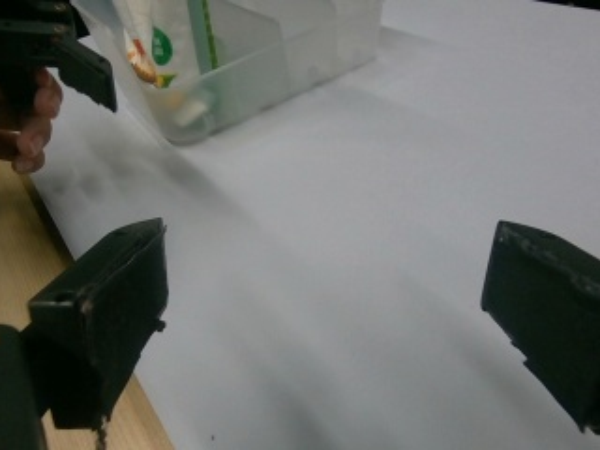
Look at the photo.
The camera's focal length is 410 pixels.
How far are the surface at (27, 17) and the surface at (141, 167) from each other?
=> Around 11.7 centimeters
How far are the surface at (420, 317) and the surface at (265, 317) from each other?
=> Around 7.3 centimeters
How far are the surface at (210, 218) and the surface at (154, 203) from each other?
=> Around 4.6 centimeters
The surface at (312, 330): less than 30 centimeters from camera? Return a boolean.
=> True
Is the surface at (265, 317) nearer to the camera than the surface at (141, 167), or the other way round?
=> The surface at (265, 317)
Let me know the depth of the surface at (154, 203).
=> Around 26.9 centimeters
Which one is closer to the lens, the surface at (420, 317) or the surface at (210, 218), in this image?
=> The surface at (420, 317)
